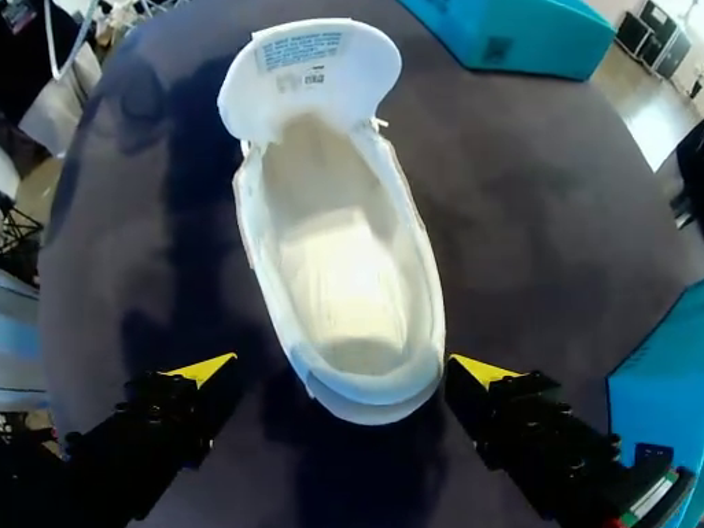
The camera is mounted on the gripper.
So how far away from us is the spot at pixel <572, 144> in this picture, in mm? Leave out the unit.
271
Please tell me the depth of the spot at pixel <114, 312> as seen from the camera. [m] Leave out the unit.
0.21
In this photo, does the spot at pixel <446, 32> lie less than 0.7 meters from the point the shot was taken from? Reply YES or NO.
YES
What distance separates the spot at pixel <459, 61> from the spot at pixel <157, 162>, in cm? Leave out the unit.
41
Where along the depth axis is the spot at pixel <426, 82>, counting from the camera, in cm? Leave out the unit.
29
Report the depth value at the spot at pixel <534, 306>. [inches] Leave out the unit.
9
